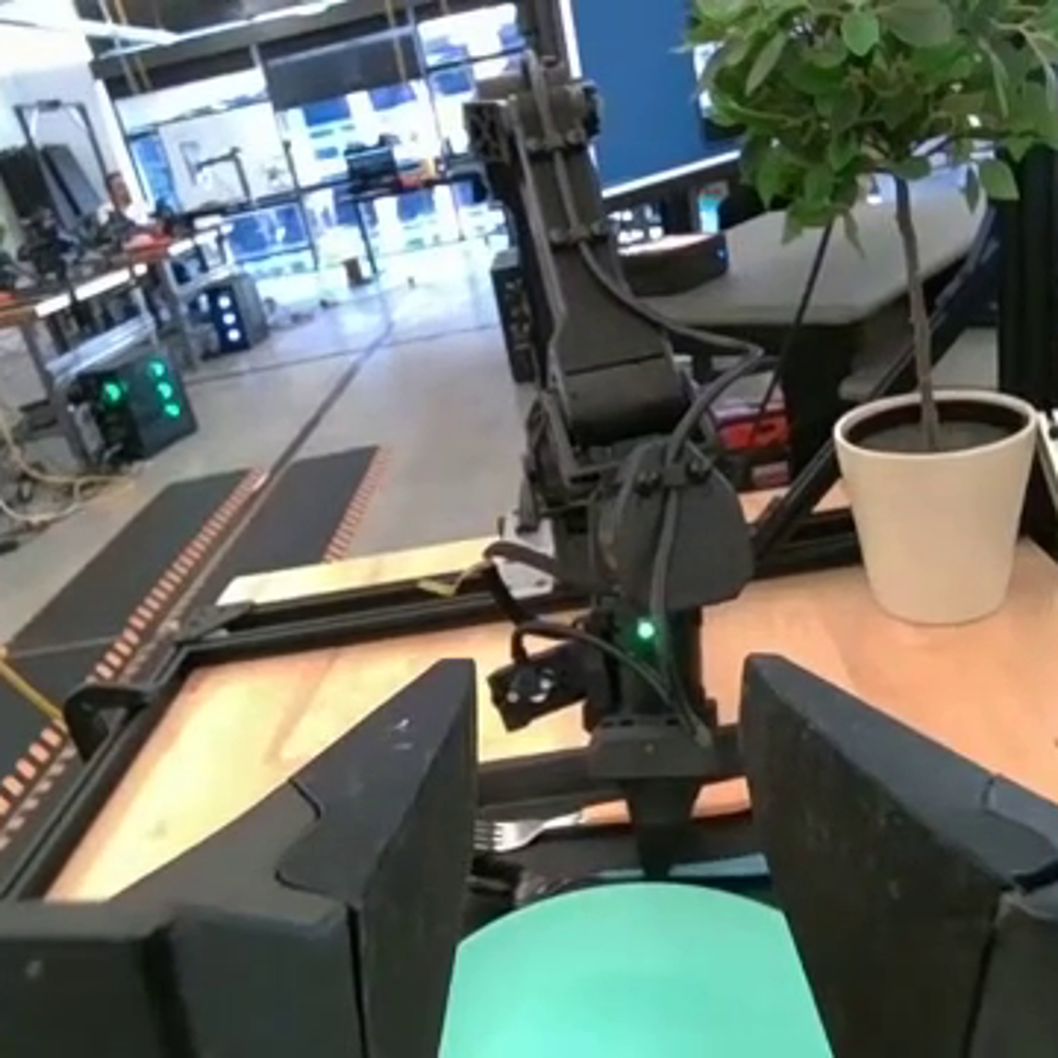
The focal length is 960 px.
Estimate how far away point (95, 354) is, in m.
4.297
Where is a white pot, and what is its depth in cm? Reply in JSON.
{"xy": [933, 498], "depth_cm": 62.9}
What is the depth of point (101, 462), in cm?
425.5
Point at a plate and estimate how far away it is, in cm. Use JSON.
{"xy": [645, 968], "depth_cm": 45.8}
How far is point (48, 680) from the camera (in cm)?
257.0
